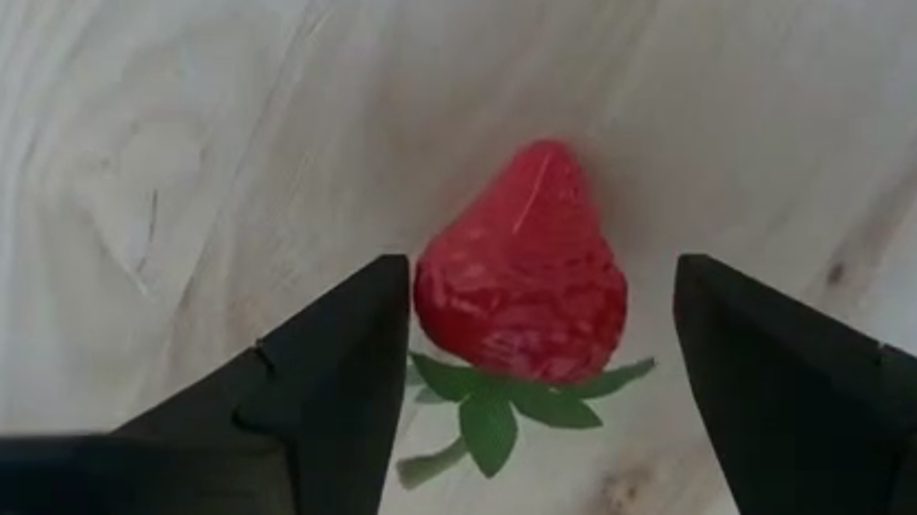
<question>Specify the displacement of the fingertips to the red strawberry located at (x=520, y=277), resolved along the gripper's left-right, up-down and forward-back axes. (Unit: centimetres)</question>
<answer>left by 0.5 / up by 0.8 / back by 1.0</answer>
